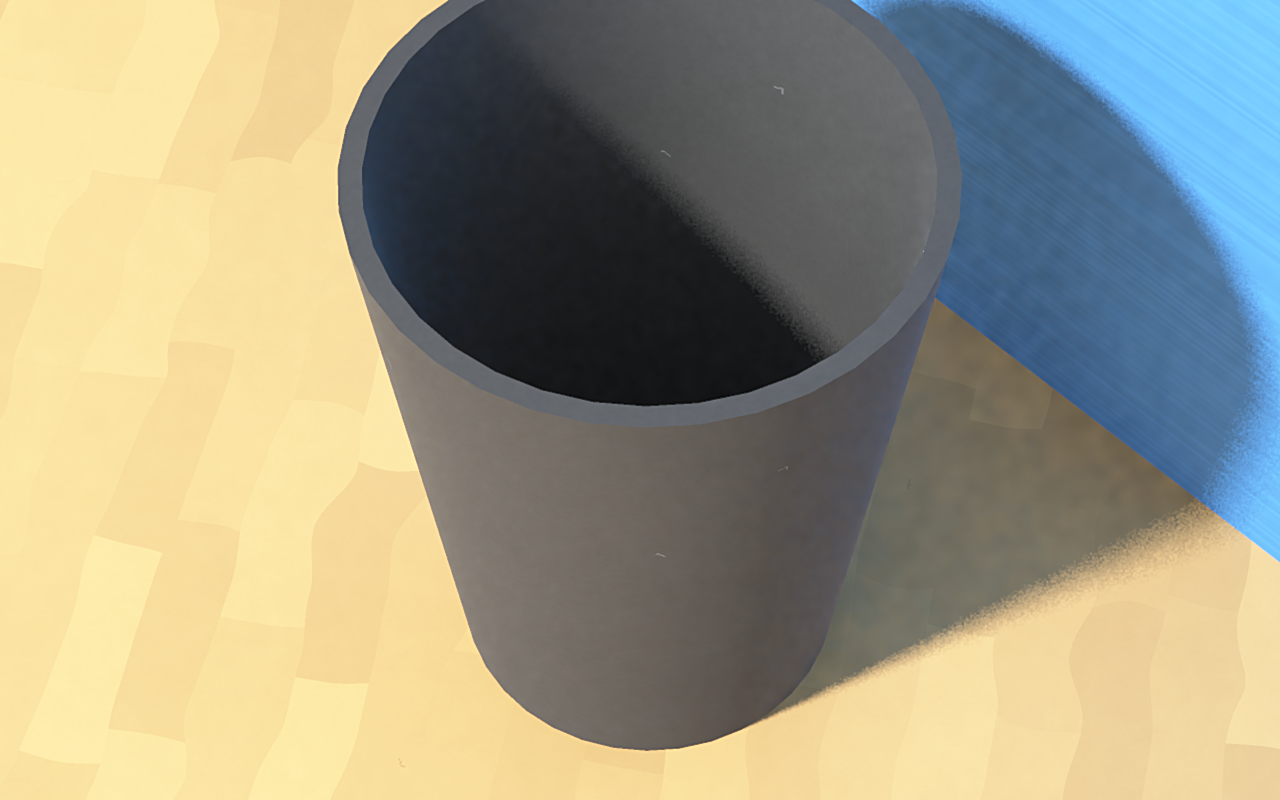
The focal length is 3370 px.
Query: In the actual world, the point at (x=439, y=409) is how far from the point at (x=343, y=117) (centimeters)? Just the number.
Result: 14.5
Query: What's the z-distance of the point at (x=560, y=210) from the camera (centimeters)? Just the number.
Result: 46.2
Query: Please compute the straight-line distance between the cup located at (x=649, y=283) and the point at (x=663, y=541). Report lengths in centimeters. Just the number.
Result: 6.9
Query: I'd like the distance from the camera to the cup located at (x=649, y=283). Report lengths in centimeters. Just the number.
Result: 47.6
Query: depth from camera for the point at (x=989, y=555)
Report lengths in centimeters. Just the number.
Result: 49.4
